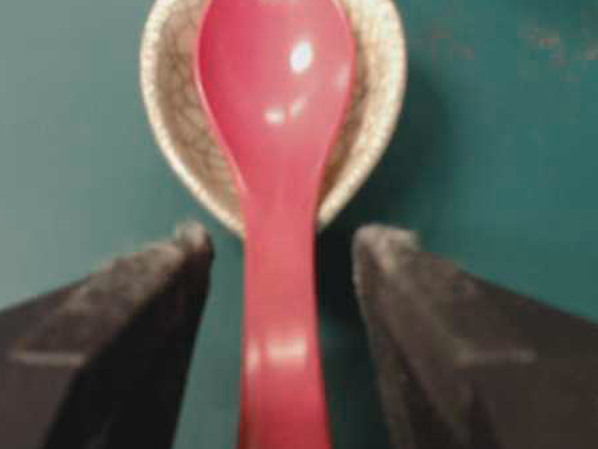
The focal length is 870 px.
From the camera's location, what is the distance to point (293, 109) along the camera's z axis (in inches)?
8.68

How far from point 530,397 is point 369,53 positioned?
14.9 centimetres

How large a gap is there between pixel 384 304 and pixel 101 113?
0.13 meters

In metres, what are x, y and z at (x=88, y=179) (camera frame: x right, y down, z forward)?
(-0.057, -0.012, 0.232)

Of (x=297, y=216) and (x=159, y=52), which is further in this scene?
(x=159, y=52)

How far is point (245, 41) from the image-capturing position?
0.757 ft

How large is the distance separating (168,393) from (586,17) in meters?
0.18

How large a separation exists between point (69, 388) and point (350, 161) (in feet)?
0.42

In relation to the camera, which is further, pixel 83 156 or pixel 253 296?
pixel 83 156

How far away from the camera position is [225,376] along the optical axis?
203mm

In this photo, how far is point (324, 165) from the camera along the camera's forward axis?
0.677 feet

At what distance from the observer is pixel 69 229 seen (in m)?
0.22

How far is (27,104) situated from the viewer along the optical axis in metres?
0.25

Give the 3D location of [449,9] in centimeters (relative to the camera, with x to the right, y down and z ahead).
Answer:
(4.6, -6.6, 26.5)

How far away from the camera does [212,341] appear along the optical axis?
0.681ft

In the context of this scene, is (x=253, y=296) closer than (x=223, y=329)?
Yes

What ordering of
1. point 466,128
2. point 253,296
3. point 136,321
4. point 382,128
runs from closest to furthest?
point 136,321 < point 253,296 < point 382,128 < point 466,128

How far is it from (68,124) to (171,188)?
0.04 meters

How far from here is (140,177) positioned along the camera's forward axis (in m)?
0.23

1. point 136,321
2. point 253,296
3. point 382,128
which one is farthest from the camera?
point 382,128

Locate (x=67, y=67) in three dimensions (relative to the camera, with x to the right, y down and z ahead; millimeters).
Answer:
(-68, -46, 254)

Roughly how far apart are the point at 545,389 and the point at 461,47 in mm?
185

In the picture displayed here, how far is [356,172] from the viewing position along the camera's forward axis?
20.4 centimetres
